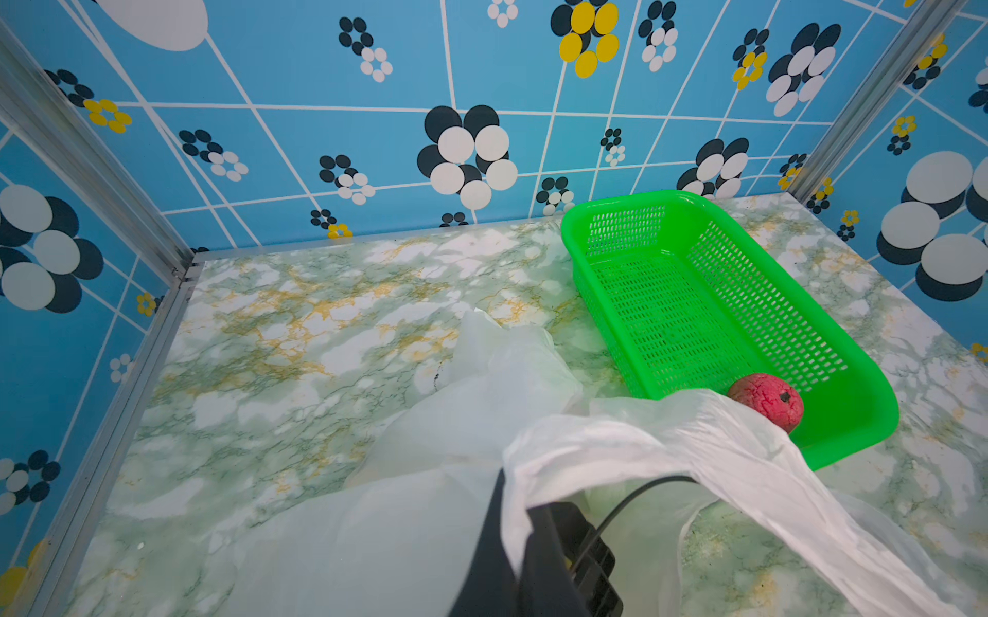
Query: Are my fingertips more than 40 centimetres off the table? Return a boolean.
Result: false
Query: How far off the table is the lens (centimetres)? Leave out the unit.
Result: 40.4
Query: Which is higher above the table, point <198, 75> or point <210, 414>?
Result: point <198, 75>
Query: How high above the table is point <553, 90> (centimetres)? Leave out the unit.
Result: 19.3
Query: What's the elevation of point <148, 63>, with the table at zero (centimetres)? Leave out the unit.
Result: 23.4
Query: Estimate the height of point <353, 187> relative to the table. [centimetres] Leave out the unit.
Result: 7.0
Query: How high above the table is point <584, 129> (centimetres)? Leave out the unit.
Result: 13.6
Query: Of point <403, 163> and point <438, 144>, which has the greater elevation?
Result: point <438, 144>
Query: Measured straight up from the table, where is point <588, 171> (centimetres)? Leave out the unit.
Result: 6.2
